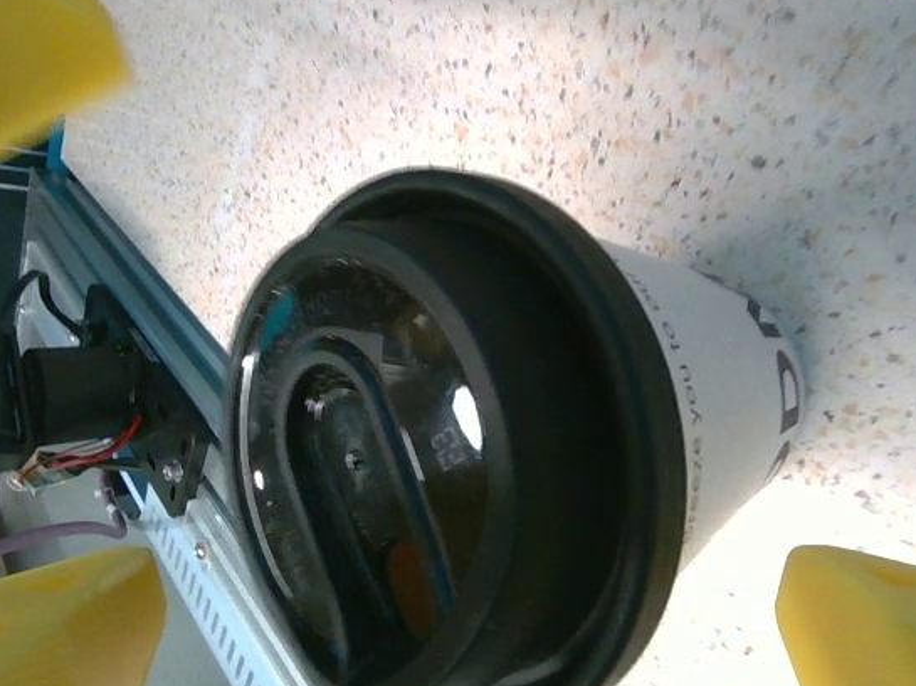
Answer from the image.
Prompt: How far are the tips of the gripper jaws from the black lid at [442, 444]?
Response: It's 2.1 cm.

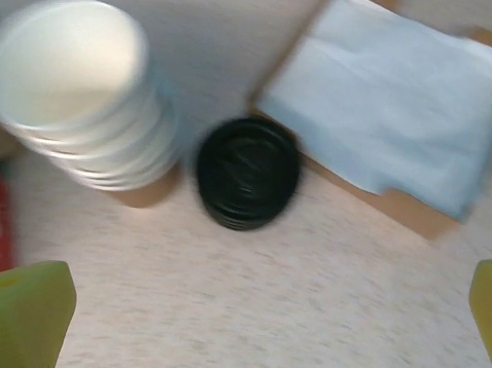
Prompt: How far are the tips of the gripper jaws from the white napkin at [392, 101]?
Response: It's 32.5 cm.

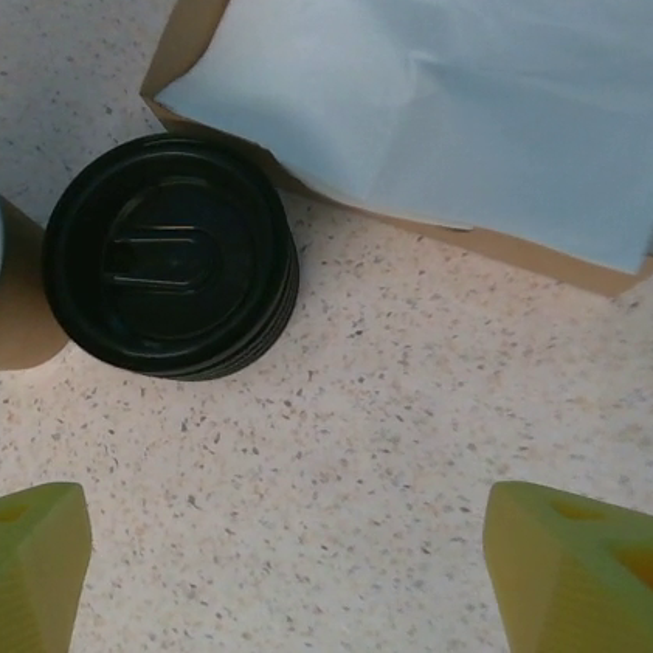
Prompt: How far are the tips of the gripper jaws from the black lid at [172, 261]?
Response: It's 15.6 cm.

